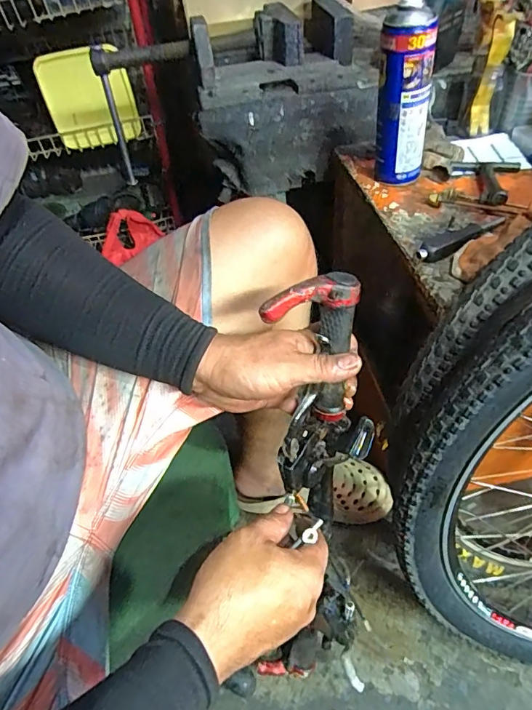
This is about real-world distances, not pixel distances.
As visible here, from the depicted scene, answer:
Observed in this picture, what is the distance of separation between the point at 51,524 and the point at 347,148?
714mm

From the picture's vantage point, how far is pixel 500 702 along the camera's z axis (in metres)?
0.648

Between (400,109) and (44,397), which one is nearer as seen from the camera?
(44,397)

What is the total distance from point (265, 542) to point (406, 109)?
55.3 cm

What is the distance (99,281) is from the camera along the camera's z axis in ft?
1.384

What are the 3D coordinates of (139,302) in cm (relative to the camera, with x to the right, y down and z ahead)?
(-11.2, -4.7, 41.4)

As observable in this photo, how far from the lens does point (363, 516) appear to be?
80.8 centimetres

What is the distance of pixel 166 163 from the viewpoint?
119.6cm

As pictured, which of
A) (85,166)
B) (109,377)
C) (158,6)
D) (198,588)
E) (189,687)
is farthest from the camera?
(85,166)

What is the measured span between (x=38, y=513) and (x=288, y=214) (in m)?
0.366

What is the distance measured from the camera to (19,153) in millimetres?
371

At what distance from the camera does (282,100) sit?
749 mm

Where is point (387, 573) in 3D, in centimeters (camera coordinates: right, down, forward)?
(20.0, 36.1, 76.8)

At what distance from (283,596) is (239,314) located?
10.65 inches

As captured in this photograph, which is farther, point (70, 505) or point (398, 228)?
point (398, 228)

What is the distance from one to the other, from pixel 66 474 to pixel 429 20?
2.015 feet

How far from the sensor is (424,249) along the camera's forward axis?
544 millimetres

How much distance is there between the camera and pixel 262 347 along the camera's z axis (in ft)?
1.262

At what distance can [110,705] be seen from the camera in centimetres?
26.5

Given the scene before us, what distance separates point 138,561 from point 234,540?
207 millimetres

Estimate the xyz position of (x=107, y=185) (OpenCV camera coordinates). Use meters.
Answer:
(-0.519, -0.553, 1.518)

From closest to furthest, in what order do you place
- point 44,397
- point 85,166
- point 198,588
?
point 198,588 < point 44,397 < point 85,166

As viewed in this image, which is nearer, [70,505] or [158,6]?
[70,505]
